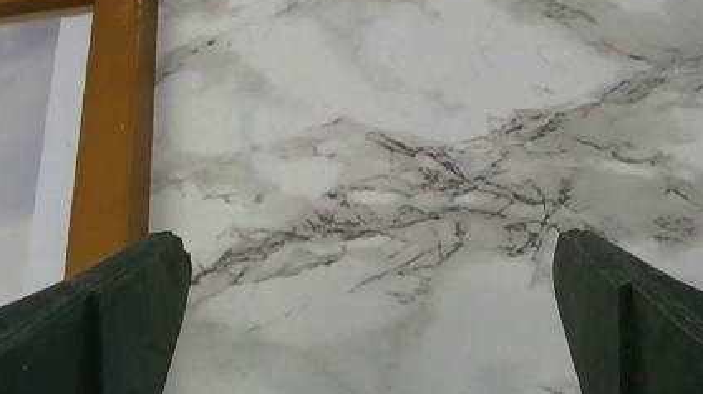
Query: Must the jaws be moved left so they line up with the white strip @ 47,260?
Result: Yep.
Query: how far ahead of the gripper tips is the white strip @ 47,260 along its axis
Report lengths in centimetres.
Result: About 4 cm.
